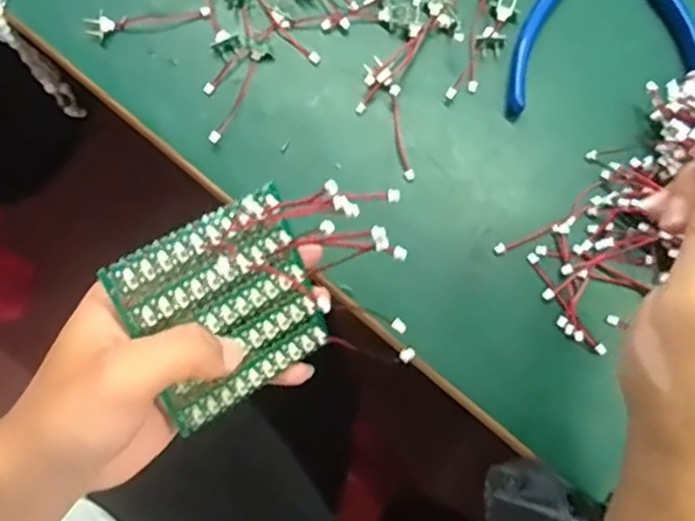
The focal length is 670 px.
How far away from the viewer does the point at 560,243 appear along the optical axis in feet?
1.089

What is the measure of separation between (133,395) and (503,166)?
21.1cm

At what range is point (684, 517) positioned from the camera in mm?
218

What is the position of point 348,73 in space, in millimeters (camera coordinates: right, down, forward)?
(0, -100, 357)

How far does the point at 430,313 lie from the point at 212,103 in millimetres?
159

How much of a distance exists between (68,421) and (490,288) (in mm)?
201

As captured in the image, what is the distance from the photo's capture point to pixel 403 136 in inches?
13.56

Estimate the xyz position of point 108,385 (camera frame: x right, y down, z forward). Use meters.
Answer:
(-0.088, 0.046, 0.245)

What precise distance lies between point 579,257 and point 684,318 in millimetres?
126

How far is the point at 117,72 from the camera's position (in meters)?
0.358

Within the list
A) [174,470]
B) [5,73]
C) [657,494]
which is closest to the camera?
[657,494]

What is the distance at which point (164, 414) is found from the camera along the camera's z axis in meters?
0.293

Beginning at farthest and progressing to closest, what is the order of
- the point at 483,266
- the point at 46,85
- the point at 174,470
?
the point at 174,470 → the point at 46,85 → the point at 483,266

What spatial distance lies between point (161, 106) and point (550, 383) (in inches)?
9.64

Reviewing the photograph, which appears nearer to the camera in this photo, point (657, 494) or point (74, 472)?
point (657, 494)

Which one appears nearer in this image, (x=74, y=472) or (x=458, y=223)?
(x=74, y=472)

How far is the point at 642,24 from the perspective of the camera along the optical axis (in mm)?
365

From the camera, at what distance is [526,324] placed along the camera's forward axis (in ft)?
1.082

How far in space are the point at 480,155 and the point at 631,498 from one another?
17.9cm

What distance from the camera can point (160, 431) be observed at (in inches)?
11.83

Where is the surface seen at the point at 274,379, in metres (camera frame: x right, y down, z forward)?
(-0.035, 0.057, 0.316)

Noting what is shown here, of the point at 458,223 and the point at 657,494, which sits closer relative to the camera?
the point at 657,494

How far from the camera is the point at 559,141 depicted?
0.349 m
